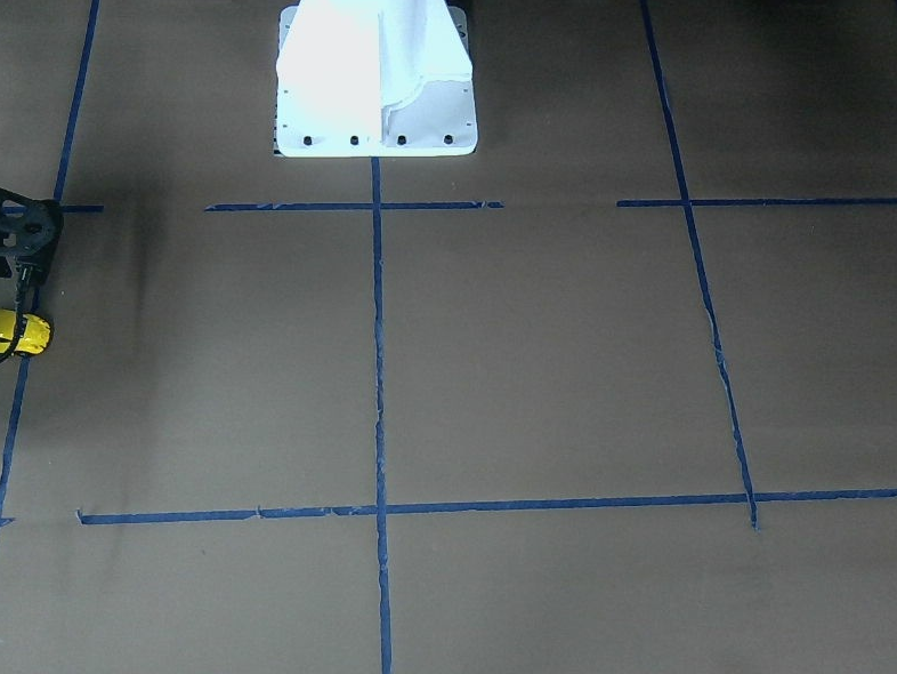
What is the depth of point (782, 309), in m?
0.962
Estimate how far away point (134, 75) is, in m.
1.066
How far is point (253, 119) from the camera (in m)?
1.041
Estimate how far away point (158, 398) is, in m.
0.877
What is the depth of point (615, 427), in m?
0.884
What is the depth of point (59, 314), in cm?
91.3
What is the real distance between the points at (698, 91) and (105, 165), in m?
0.807
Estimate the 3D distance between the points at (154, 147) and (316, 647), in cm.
66.8
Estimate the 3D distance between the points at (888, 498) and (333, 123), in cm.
80.0
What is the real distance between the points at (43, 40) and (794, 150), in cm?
103.4
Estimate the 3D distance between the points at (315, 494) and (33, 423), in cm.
31.6
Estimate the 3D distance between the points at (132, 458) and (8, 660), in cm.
22.6
